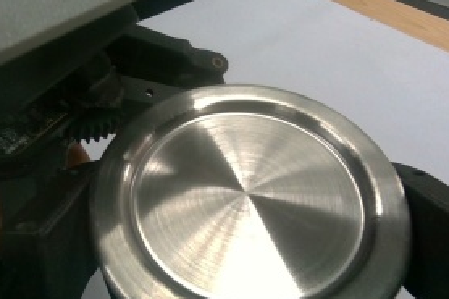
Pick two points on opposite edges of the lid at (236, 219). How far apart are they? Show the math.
Actual span ≈ 6.5 cm
Edges: (92, 219), (407, 219)
Span in the image = 407 - 92 = 315 px
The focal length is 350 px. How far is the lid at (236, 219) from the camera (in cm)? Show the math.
Distance from the camera = focal length × actual span / span in the image = 350 × 6.5 / 315 = 7.2 cm
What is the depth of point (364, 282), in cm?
6.5
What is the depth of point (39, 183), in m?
0.100
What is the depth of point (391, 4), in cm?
47.4
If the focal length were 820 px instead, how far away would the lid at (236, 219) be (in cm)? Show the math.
Distance from the camera = focal length × actual span / span in the image = 820 × 6.5 / 315 = 16.9 cm
